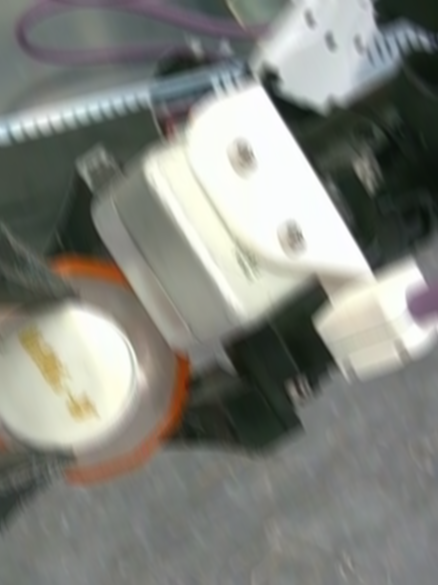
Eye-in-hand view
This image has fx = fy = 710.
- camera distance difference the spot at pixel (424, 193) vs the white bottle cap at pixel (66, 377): 9.7 centimetres.
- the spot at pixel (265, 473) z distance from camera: 58.8 centimetres.
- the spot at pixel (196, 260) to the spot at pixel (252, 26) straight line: 46.9 centimetres.
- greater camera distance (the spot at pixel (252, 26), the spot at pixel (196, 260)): The spot at pixel (252, 26).
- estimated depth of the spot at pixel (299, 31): 45.4 centimetres.
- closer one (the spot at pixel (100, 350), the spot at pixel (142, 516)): The spot at pixel (100, 350).
